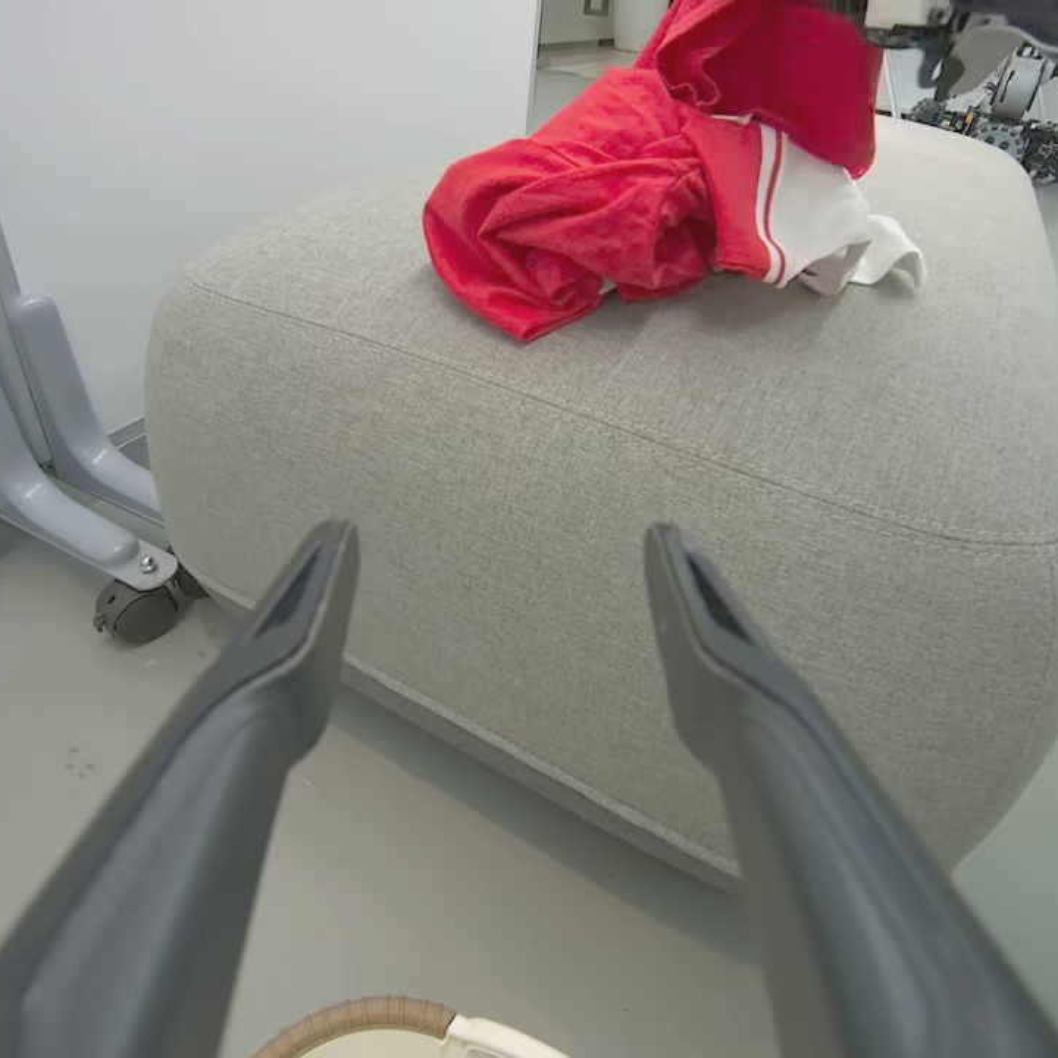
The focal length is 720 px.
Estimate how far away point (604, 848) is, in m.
0.553
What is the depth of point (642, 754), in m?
0.402
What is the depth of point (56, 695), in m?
0.623
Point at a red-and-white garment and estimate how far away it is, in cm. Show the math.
Location: (598, 222)
Edges: (430, 194), (876, 133)
Apparent size = √((876 - 430)² + (194 - 133)²) = 450 px
Actual size ≈ 22.5 cm
Distance = focal length · actual size / apparent size = 720 · 22.5 / 450 = 36.0 cm
